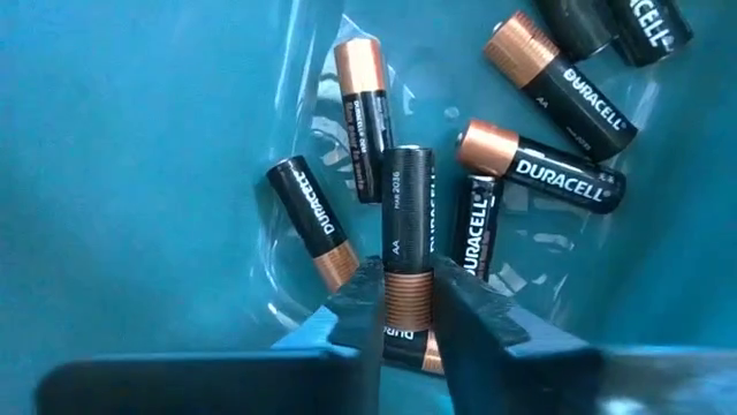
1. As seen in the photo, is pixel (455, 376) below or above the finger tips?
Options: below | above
below
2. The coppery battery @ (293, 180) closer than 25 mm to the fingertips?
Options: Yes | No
No
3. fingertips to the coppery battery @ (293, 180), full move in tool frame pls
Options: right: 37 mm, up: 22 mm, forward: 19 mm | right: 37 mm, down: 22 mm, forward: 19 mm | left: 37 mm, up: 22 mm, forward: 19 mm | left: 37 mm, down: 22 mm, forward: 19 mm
left: 37 mm, up: 22 mm, forward: 19 mm
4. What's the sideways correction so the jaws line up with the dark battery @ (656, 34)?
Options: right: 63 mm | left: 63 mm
right: 63 mm
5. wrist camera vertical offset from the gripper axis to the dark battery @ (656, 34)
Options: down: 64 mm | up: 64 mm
up: 64 mm
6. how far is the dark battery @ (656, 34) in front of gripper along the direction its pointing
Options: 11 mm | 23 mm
11 mm
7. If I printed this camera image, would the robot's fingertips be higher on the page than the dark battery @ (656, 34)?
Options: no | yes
no
